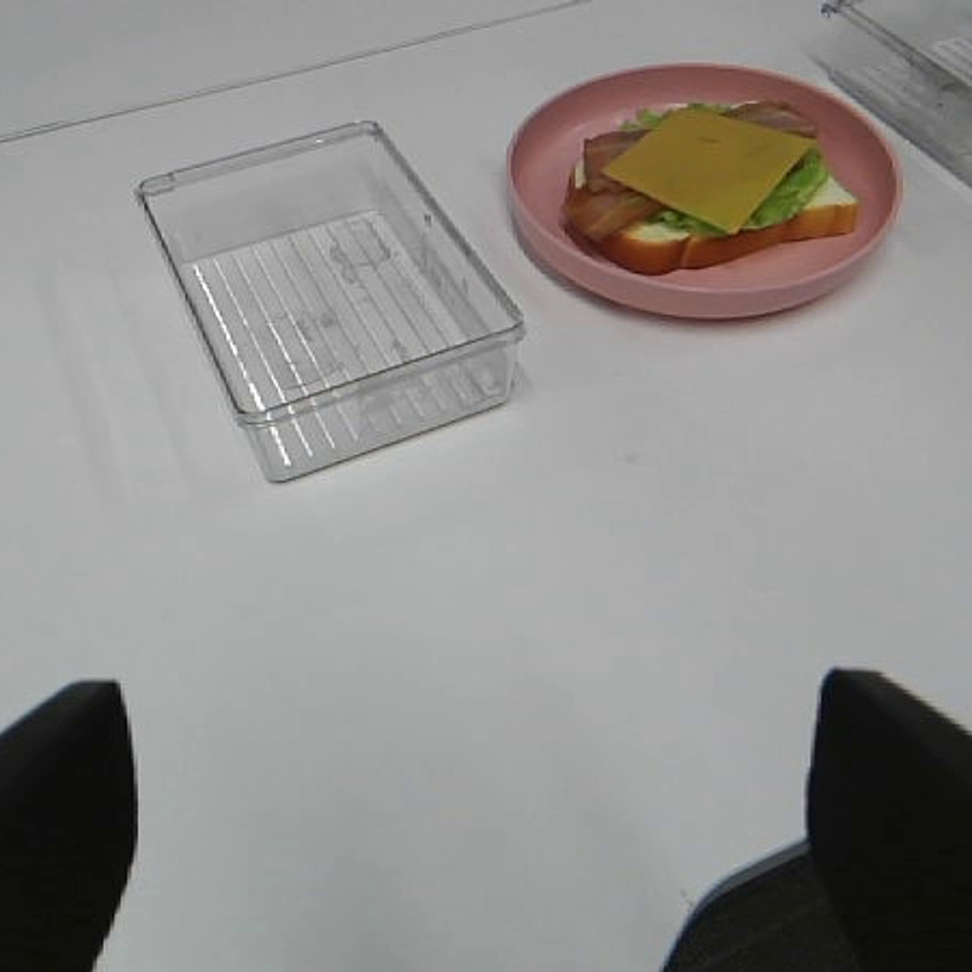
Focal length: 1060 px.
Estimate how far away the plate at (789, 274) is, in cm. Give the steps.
Real size ≈ 20.4 cm
Edge pixels: (509, 191), (899, 191)
Apparent size = 899 - 509 = 390 px
Depth = focal length · real size / apparent size = 1060 · 20.4 / 390 = 55.4 cm
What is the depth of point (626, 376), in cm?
51.5
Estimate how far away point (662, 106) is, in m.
0.644
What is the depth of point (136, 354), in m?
0.534
